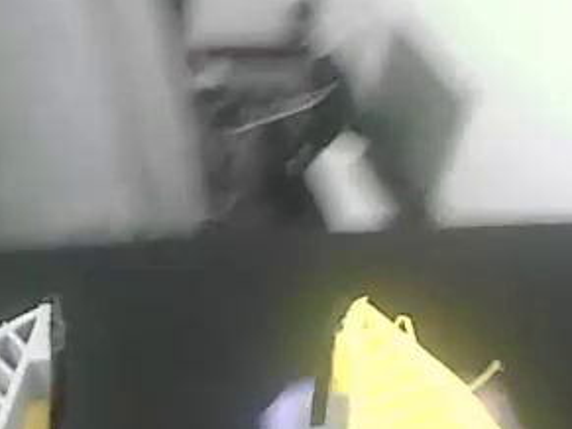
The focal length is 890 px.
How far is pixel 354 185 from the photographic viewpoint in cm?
136.6

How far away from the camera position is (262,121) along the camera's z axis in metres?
1.573

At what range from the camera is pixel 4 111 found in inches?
26.48

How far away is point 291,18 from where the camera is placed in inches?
65.71

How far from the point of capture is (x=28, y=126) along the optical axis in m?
0.683

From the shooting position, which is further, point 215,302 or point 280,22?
point 280,22

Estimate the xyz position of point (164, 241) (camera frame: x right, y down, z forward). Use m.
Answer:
(-0.082, 0.018, 0.604)

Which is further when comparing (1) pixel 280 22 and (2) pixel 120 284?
(1) pixel 280 22

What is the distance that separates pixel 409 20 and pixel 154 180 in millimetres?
663

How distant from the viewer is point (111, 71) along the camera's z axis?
690mm

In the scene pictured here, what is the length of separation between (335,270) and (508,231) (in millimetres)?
121

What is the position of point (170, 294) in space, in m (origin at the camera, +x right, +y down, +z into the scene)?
(-0.073, 0.051, 0.569)

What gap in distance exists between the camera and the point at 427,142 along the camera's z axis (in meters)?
1.296

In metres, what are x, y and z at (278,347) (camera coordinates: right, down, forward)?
(-0.005, 0.080, 0.552)

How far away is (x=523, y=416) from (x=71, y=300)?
10.75 inches

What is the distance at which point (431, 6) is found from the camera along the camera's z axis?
1.229m

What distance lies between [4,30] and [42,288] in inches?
8.19

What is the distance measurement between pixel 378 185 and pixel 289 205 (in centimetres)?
14.0

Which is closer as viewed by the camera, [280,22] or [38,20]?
[38,20]

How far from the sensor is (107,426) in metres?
0.491

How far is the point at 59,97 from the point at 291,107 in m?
0.964
